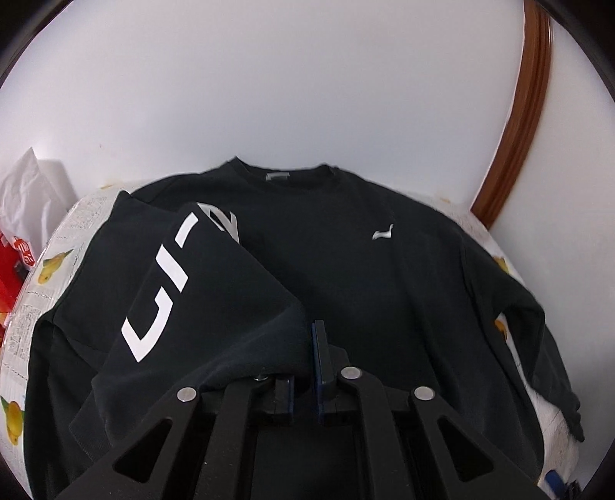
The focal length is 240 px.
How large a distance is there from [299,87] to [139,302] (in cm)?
38.2

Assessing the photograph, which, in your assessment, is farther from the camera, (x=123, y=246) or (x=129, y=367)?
(x=123, y=246)

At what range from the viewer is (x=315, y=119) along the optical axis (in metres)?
0.357

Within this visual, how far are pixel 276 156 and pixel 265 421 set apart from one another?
420 mm

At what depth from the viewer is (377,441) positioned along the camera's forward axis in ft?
0.149

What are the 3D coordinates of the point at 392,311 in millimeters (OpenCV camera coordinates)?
(86, 46, 216)

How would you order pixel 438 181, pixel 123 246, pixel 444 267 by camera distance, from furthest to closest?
pixel 438 181, pixel 444 267, pixel 123 246

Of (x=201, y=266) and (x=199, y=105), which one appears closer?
(x=201, y=266)

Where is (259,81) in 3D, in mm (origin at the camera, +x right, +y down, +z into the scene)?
(-74, -298, 295)

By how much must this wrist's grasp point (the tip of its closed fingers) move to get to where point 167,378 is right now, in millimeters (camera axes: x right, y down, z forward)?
(-97, 46, 1)

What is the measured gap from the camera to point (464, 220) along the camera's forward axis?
40.3 cm

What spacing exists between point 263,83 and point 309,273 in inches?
12.58

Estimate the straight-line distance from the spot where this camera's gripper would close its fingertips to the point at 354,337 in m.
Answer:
0.082

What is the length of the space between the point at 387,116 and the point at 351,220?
0.242 meters

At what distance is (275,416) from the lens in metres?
0.064

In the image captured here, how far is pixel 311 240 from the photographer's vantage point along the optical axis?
27.0 cm

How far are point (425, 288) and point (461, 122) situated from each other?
0.418 meters

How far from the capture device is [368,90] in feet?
1.057

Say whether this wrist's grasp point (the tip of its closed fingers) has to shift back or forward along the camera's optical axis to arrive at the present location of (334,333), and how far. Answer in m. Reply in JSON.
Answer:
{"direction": "forward", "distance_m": 0.064}

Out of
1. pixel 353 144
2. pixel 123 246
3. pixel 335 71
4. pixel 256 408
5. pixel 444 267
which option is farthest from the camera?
pixel 353 144

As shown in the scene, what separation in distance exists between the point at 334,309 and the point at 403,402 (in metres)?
0.148

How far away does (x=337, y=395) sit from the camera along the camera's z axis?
0.071 m

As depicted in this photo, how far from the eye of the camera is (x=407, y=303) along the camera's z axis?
0.225m

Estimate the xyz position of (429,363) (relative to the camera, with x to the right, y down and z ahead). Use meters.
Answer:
(0.113, 0.090, 0.179)

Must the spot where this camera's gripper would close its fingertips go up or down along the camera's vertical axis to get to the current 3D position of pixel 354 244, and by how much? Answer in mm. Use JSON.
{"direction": "up", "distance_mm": 58}

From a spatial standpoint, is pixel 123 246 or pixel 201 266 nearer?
pixel 201 266

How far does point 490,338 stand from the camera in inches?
7.37
